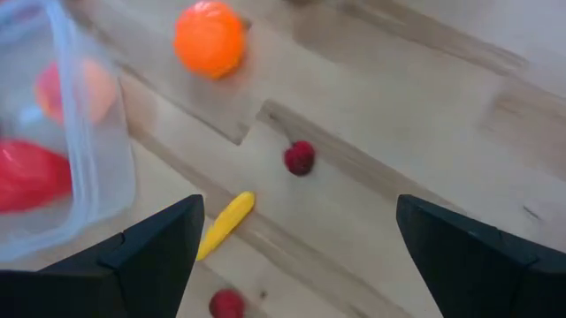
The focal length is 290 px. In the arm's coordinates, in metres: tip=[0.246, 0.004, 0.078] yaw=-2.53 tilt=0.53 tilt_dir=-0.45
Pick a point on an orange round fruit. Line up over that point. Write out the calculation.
Orange round fruit: at (209, 43)
Where the gripper would land: (333, 198)
Gap right in the picture: about -0.079 m
Gap up in the picture: about 0.104 m
Picture right, in the arm's axes = (cos(yaw), sin(yaw)) = (cos(-2.53), sin(-2.53)) = (-0.819, -0.574)
Picture up, in the arm's axes = (-sin(yaw), cos(yaw)) = (0.574, -0.819)
Move = gap right * picture right + gap up * picture up = -0.079 * (-0.819, -0.574) + 0.104 * (0.574, -0.819) = (0.124, -0.040) m
New position = tip + move = (0.246, 0.004) + (0.124, -0.040) = (0.370, -0.036) m
Distance to move = sqrt(0.124^2 + (-0.040)^2) = 0.130 m
Lined up to begin with (within 0.02 m)? 0.130 >= 0.02, so no
